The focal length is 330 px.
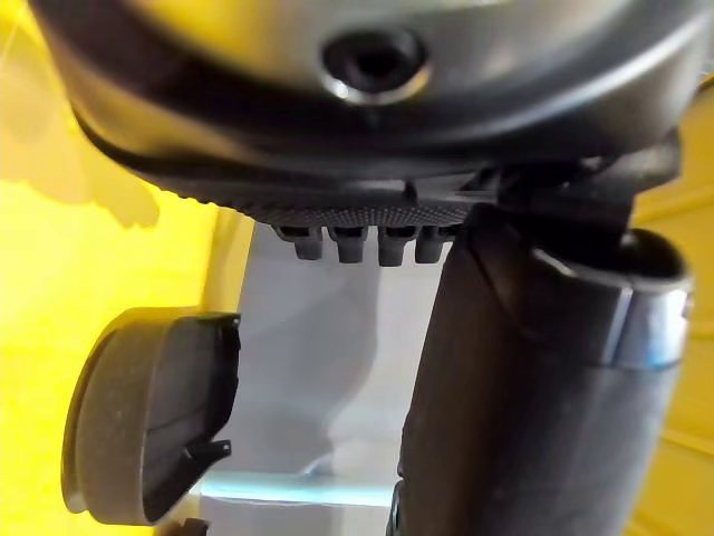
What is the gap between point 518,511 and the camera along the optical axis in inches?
2.42

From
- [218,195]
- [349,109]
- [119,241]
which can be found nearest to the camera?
[349,109]

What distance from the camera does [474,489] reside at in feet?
0.211

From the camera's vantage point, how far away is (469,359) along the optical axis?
6.3cm

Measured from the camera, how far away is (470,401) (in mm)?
63

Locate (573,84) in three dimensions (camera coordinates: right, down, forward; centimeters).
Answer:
(2.6, -2.6, 4.3)

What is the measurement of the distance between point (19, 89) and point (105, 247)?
0.288ft

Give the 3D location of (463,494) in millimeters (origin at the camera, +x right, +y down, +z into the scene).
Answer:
(18, 41, 66)

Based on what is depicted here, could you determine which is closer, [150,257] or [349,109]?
[349,109]

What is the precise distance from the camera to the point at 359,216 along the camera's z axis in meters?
0.075

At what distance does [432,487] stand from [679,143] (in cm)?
7.9

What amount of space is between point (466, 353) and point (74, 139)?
0.201 metres

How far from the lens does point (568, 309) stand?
0.050 meters

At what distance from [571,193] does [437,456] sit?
0.059 m

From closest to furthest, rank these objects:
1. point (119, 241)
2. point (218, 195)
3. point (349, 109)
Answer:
point (349, 109) → point (218, 195) → point (119, 241)

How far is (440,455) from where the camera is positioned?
2.86 inches

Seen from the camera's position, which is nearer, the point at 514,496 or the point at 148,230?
the point at 514,496

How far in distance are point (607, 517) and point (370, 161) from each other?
0.244 ft

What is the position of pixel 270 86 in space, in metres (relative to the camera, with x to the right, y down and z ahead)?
(-0.014, -0.027, 0.045)

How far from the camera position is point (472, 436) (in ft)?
0.208

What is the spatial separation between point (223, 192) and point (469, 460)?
70 mm

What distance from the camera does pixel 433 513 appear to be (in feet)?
0.246

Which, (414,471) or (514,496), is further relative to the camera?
(414,471)
